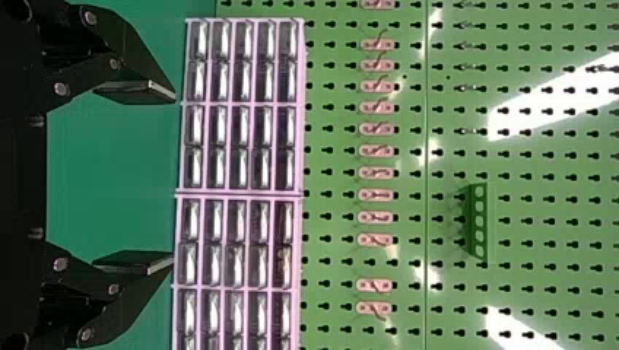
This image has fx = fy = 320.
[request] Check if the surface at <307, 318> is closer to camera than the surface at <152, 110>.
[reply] No
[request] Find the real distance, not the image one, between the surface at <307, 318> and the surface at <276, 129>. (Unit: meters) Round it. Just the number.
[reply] 0.42
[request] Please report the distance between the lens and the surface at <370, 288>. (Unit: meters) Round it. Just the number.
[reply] 0.70
